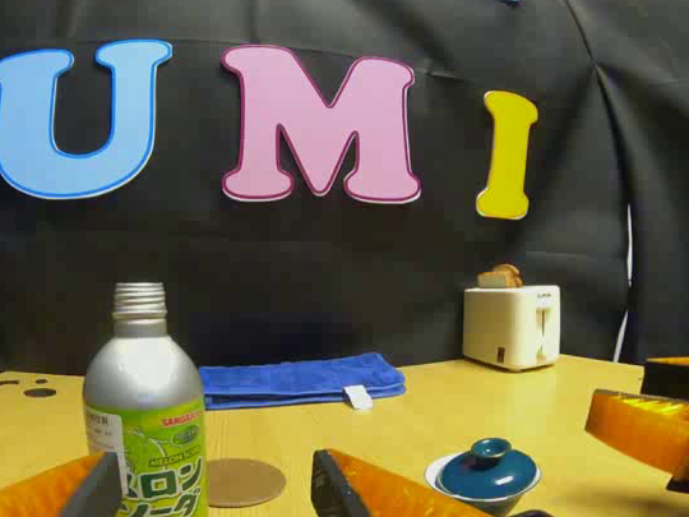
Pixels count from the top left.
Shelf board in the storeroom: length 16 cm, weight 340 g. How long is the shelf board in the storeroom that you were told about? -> 16 cm
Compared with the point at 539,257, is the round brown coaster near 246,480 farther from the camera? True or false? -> False
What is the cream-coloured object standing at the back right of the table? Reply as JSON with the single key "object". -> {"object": "toaster"}
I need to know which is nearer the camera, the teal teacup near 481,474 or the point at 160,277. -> The teal teacup near 481,474 is nearer the lens.
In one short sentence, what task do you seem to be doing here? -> I seem to be handling items on a table, perhaps the bottle or the round coaster, though the exact task isn't clear.
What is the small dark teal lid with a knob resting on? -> A small white bowl or cup
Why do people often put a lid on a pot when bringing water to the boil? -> A lid traps heat and steam, so the water boils sooner.
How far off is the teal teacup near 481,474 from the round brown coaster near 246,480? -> Estimated: 17.7 centimetres.
